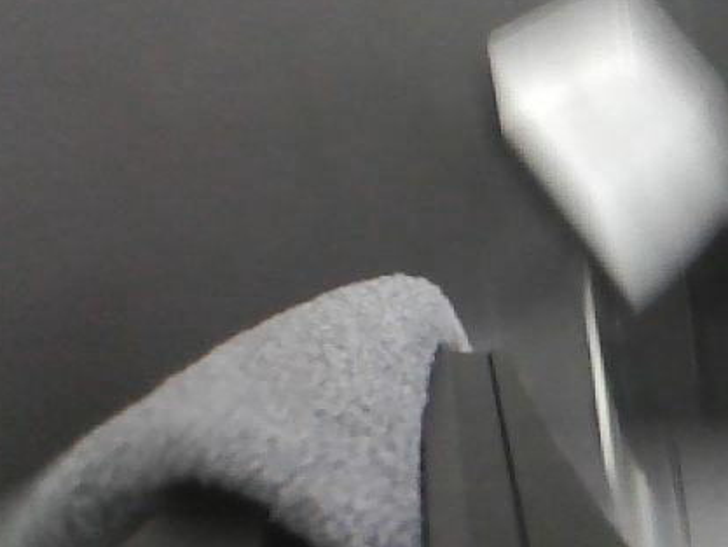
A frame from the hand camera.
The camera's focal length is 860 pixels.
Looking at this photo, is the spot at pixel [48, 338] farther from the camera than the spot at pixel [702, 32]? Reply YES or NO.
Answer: NO
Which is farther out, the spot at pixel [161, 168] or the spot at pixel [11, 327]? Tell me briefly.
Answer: the spot at pixel [161, 168]
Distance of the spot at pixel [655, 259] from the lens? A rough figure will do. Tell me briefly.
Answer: It's 0.54 metres away.
